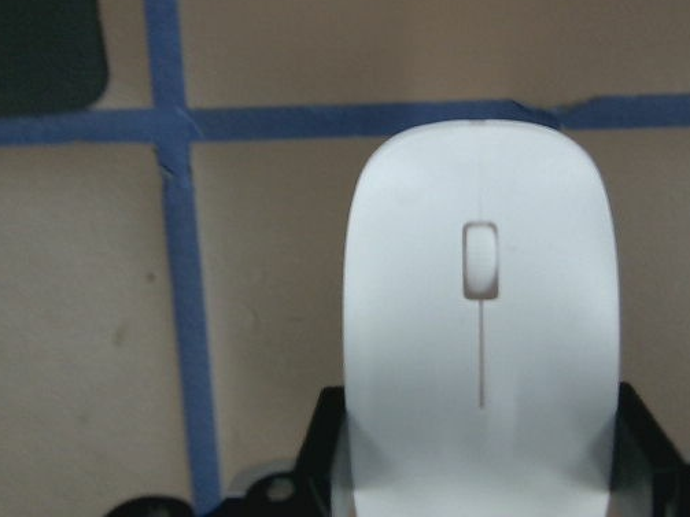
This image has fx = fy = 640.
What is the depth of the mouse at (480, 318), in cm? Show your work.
Physical span ≈ 5.8 cm
Edge pixels: (343, 318), (617, 318)
Apparent span = 617 - 343 = 274 px
Distance = focal length × physical span / apparent span = 640 × 5.8 / 274 = 13.5 cm
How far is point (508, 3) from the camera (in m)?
0.187
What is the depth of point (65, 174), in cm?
19.3
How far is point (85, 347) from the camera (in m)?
0.201
